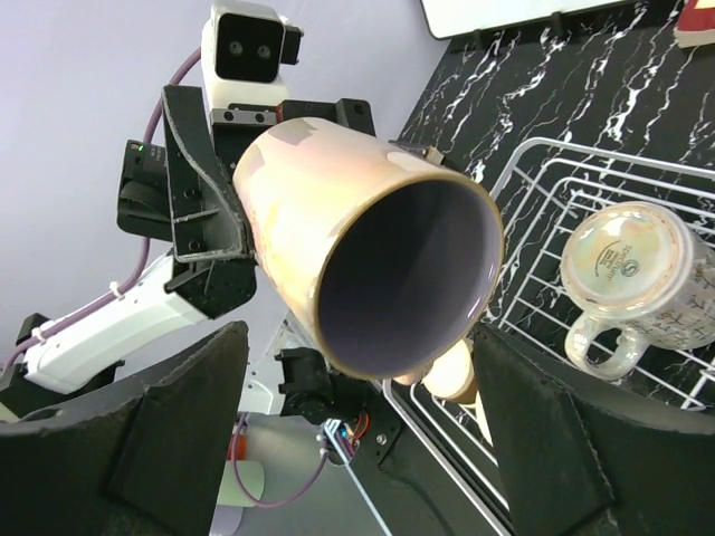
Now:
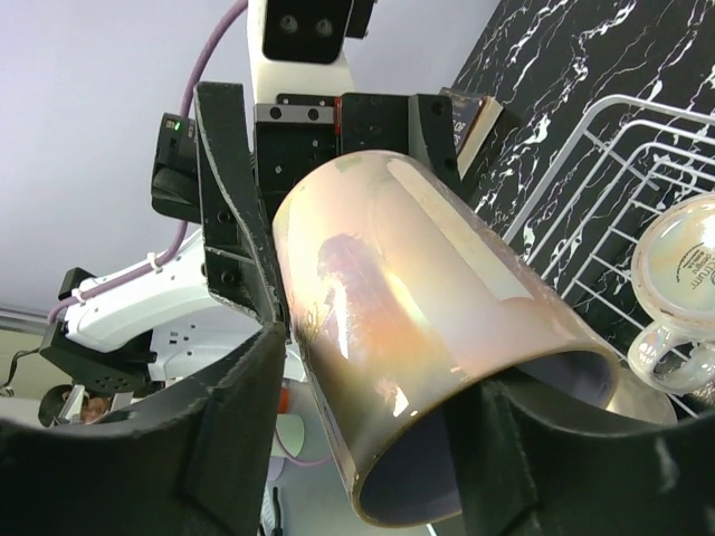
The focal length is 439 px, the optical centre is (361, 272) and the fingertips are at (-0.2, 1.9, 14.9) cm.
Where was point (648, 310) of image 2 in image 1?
[577, 302]
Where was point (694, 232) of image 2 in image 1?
[604, 236]
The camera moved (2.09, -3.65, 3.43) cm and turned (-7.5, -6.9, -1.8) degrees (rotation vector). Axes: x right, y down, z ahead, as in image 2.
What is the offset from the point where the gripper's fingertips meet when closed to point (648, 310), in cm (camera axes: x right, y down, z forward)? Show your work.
Match in image 1: (577, 302)
Lens distortion: small
With the camera's turn undone = (577, 302) rotated by (7.5, 6.9, 1.8) degrees = (647, 253)
Parallax in y = 253 - 310 = -57 px
Pixels from centre = 253 - 272 = -19 px
Depth = (focal length * move down - pixels from centre * move ahead) / parallax = (439 * (-3.65) - (-19) * 3.43) / (-57) = (-1602.35 - (-65.17)) / (-57) = -1537.18 / (-57) = 27.0 cm
Right of the camera: about 17.8 cm
Down from the camera: about 2.4 cm
Offset = (right, down, depth) - fingertips = (17.8, 2.4, 27.0) - (-0.2, 1.9, 14.9) = (18.0, 0.5, 12.1) cm
Between the fingers? no
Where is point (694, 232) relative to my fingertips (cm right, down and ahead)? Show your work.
Match in image 1: (604, 236)
Lens distortion: small
With the camera's turn undone = (604, 236) rotated by (7.5, 6.9, 1.8) degrees = (686, 181)
Parallax in y = 181 - 232 = -51 px
Pixels from centre = 181 - 272 = -91 px
Depth = (focal length * move down - pixels from centre * move ahead) / parallax = (439 * (-3.65) - (-91) * 3.43) / (-51) = (-1602.35 - (-312.13)) / (-51) = -1290.22 / (-51) = 25.3 cm
Right of the camera: about 19.5 cm
Down from the camera: about -2.3 cm
Offset = (right, down, depth) - fingertips = (19.5, -2.3, 25.3) - (-0.2, 1.9, 14.9) = (19.7, -4.2, 10.4) cm
Between the fingers? no
